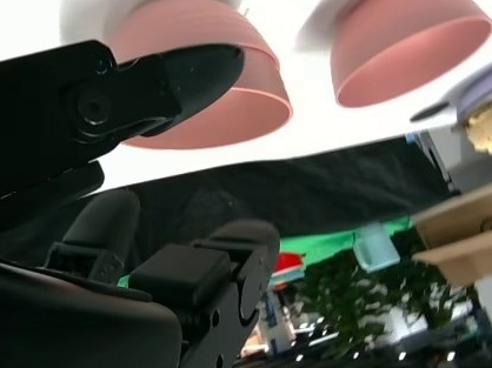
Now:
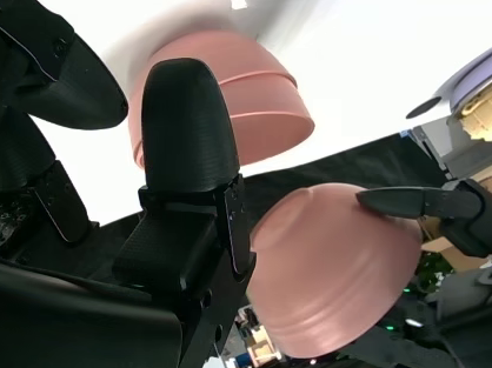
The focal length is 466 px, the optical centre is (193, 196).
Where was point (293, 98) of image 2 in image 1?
[274, 78]
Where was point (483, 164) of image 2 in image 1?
[490, 179]
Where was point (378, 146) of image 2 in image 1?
[382, 148]
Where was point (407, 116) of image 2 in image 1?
[412, 119]
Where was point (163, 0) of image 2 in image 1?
out of view
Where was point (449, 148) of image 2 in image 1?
[456, 160]
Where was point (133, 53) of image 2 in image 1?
[108, 12]
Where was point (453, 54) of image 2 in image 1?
hidden
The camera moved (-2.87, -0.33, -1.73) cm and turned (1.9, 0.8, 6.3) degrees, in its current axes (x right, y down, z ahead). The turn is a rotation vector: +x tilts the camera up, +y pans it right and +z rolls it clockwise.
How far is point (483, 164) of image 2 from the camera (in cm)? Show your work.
Match in image 1: (490, 179)
Lens distortion: small
Without the rotation = (490, 179) rotated by (-1.9, -0.8, -6.3) degrees = (478, 163)
Parallax in x = 478 − 483 = -5 px, too small to triangulate
Estimated depth ≈ 161.4 cm
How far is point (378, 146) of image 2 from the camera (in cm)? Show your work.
Match in image 1: (382, 148)
Lens distortion: small
Without the rotation = (382, 148) rotated by (-1.9, -0.8, -6.3) degrees = (368, 144)
Parallax in x = 368 − 378 = -10 px
Pixels from centre = 368 − 193 = 175 px
Depth = (focal length × move right − pixels from centre × move ahead) / parallax = (466 × (-2.87) − 175 × (-1.73)) / (-10) = (-1337.42 − (-302.75)) / (-10) = -1034.67 / (-10) = 103.5 cm
